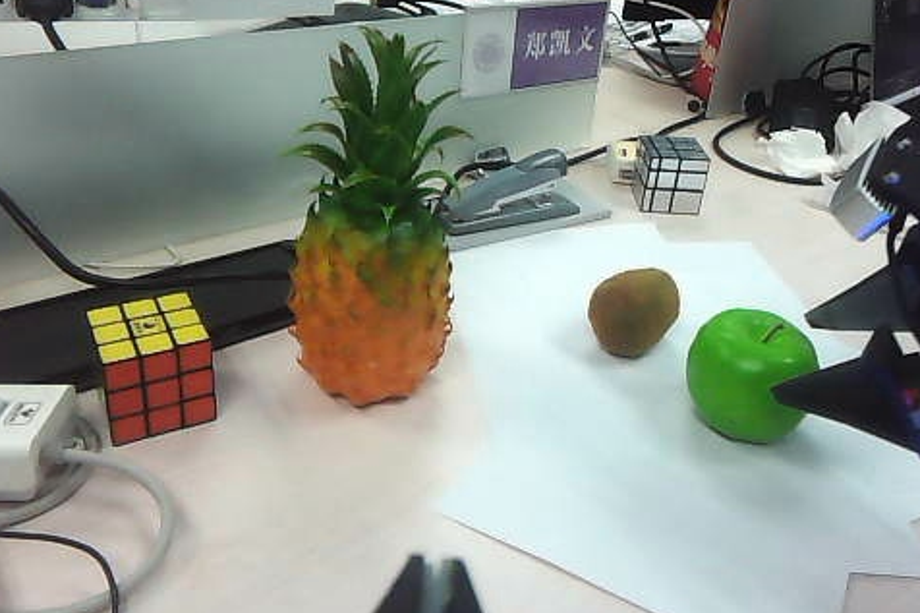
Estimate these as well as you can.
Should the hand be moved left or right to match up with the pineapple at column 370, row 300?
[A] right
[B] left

[B]

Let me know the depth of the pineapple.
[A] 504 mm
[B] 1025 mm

[A]

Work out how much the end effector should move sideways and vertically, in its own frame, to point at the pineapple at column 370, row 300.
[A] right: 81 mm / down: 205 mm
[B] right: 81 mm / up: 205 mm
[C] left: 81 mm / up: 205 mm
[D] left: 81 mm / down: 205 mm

[D]

